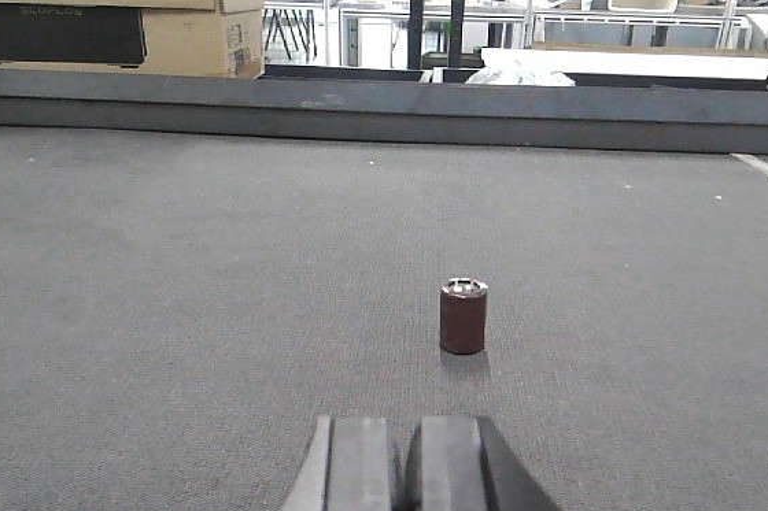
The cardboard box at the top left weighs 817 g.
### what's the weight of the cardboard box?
817 g

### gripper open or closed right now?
Nearly closed, small gap

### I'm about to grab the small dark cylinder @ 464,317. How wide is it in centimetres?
2.8 cm

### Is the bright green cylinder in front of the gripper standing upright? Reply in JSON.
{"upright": true, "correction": "the cylinder is dark reddish-brown, not bright green"}

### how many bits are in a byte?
8 bits

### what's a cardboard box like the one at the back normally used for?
Packing and shipping goods

